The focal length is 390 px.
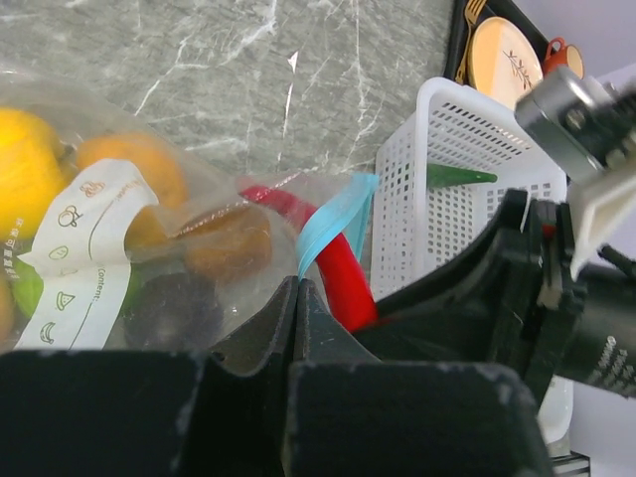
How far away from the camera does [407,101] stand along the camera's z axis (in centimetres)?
48.9

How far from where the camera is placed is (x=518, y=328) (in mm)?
164

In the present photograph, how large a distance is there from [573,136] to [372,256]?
0.294 metres

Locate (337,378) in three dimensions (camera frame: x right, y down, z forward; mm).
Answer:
(2, 11, 32)

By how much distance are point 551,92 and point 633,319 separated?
0.097 meters

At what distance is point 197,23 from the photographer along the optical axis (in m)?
0.346

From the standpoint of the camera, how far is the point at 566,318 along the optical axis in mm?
149

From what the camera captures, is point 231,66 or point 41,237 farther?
point 231,66

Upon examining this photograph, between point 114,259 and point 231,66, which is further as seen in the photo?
point 231,66

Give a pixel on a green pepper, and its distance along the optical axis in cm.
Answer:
(459, 178), 48.1 cm

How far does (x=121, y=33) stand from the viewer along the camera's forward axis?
0.310 metres

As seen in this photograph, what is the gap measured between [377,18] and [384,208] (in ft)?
0.807

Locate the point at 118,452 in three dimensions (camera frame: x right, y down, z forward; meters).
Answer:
(-0.015, 0.016, 0.029)

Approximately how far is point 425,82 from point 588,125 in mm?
239

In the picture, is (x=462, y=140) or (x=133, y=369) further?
(x=462, y=140)

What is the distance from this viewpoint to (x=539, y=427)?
3.1 centimetres

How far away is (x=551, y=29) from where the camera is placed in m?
0.673

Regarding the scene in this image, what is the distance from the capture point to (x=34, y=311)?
0.219 m

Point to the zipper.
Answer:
[333, 221]
